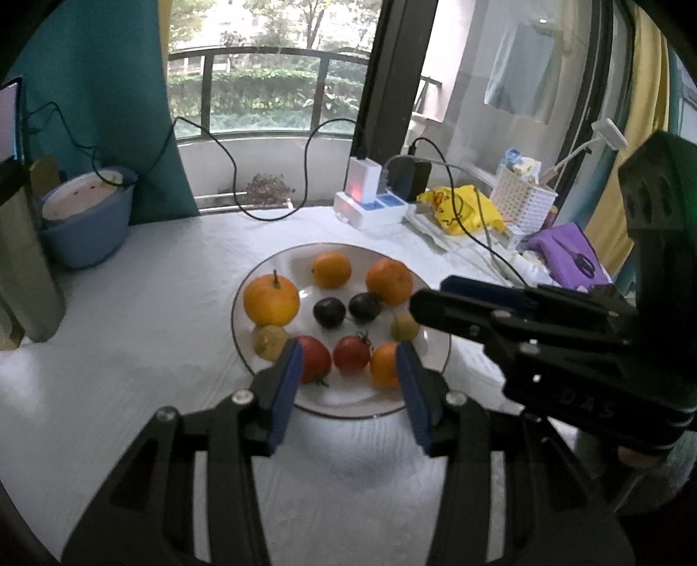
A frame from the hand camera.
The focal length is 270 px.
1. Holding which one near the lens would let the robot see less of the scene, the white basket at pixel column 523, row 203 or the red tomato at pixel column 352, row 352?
the white basket
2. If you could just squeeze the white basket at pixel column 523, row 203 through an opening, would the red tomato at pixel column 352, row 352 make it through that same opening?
yes
